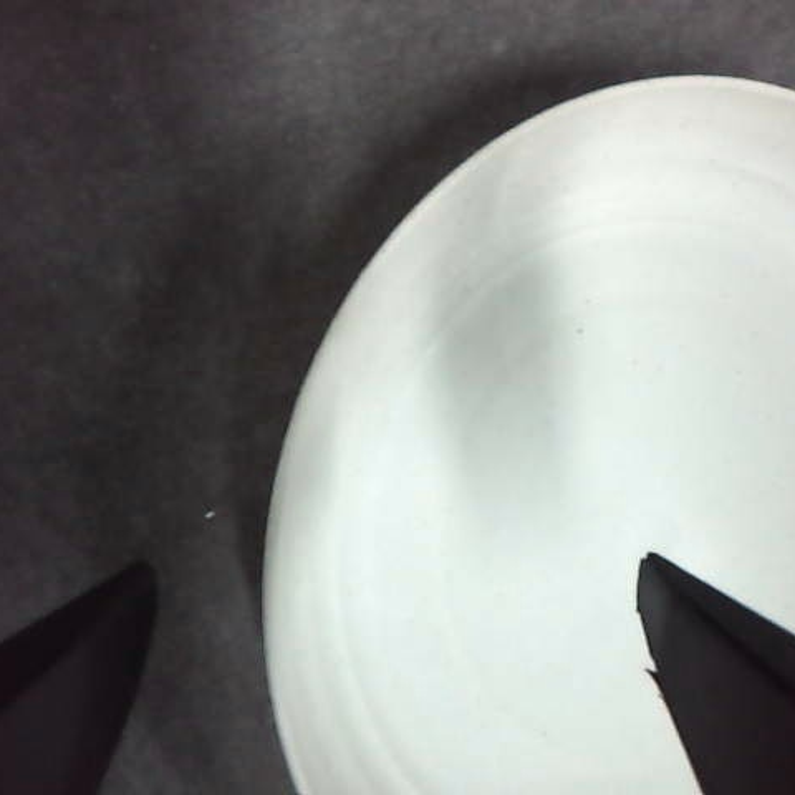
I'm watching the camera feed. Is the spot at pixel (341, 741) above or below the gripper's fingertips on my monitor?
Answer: below
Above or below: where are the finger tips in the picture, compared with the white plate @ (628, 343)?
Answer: below
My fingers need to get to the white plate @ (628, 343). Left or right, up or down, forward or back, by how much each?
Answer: 5.4 cm to the right, 2.0 cm up, 6.9 cm forward
